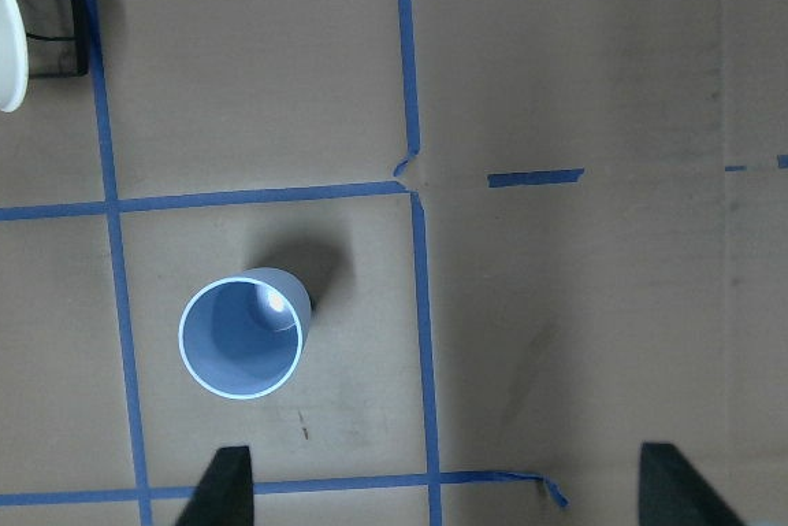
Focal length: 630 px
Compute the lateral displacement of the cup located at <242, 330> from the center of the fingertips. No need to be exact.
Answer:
Left: 13cm.
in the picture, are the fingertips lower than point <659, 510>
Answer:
No.
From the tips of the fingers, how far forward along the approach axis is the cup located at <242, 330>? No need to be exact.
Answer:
32cm.
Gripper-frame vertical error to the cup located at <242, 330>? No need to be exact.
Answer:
Down: 6cm.
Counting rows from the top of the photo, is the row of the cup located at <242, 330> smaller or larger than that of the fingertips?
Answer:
Smaller.
